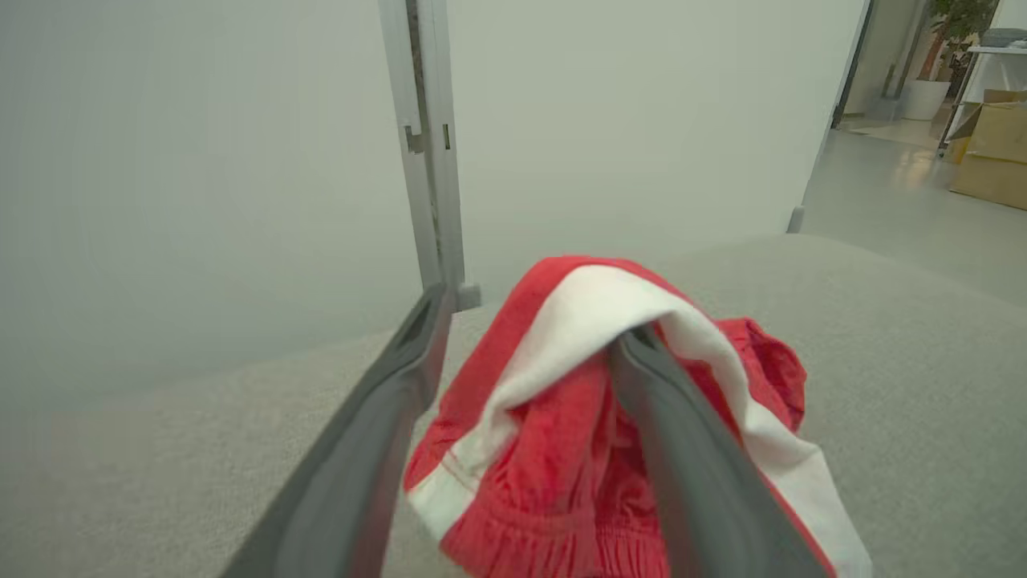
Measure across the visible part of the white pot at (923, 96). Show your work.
True size ≈ 36.4 cm
Edges: (922, 120), (925, 80)
Size in pixels = √((925 − 922)² + (120 − 80)²) = 40 px
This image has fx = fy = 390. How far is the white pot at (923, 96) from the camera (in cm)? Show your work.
Distance from the camera = focal length × true size ÷ size in pixels = 390 × 36.4 ÷ 40 = 354.9 cm
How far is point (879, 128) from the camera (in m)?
3.62
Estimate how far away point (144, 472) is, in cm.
21.9
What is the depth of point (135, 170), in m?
0.42
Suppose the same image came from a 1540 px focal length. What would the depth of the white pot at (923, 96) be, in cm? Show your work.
Distance from the camera = focal length × true size ÷ size in pixels = 1540 × 36.4 ÷ 40 = 1401.4 cm
